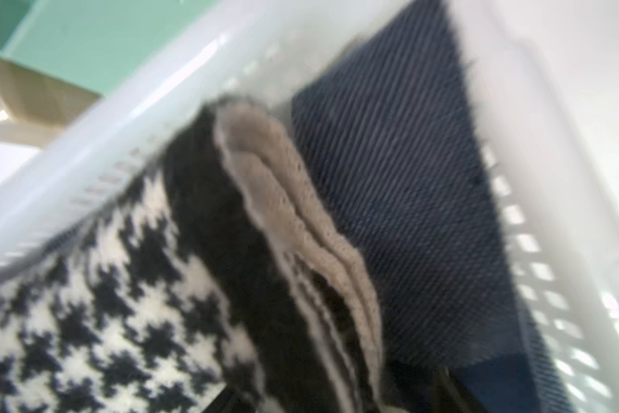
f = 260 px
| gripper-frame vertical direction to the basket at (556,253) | Up |
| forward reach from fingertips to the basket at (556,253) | 8 millimeters |
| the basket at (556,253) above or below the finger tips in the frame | Above |
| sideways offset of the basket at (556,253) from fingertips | Right: 65 millimeters |
